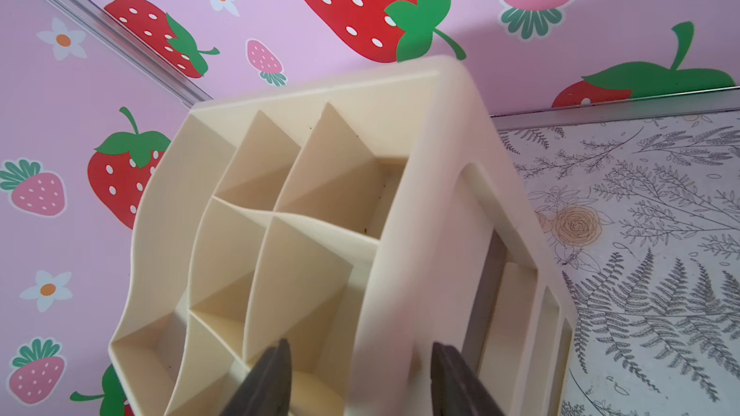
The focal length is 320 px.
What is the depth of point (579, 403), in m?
0.254
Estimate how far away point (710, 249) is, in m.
0.251
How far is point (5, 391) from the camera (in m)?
0.501
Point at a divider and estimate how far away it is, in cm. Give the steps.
Position in the image: (254, 176)
Opposite edges: (240, 206), (281, 129)
Size in pixels = √((281 − 240)² + (206 − 129)²) = 87 px
Physical size ≈ 4.7 cm
Depth = focal length × physical size / size in pixels = 320 × 4.7 / 87 = 17.3 cm
